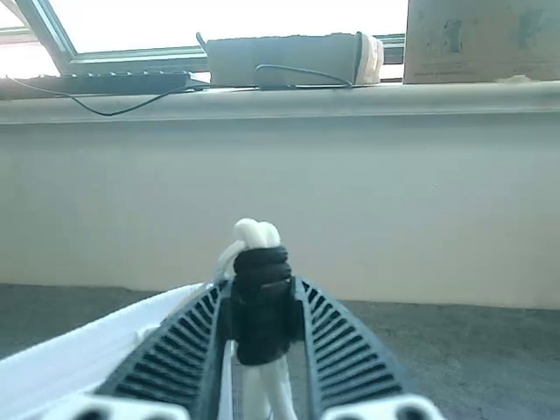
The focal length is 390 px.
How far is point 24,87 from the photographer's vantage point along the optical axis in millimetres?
458

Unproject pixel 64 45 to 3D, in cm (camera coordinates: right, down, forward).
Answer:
(-51.2, -37.3, 89.6)

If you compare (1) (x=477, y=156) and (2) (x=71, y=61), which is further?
(2) (x=71, y=61)

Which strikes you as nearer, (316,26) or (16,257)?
(16,257)

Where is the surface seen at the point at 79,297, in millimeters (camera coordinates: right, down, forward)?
(-299, 123, 561)

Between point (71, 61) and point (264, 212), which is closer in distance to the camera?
point (264, 212)

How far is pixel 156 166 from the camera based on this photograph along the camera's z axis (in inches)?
19.98

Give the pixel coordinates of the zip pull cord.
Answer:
[256,234]

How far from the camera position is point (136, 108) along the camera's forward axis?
1.501ft

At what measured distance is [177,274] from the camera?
1.823 feet

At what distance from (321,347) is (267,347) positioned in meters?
0.030

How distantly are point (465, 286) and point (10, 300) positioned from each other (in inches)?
24.52

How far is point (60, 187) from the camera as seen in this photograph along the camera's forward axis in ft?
1.766

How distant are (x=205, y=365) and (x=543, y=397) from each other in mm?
377

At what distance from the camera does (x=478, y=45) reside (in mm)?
504

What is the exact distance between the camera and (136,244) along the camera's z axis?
1.805 ft

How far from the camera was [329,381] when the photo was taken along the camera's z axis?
86mm

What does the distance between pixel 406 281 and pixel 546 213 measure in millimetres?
181
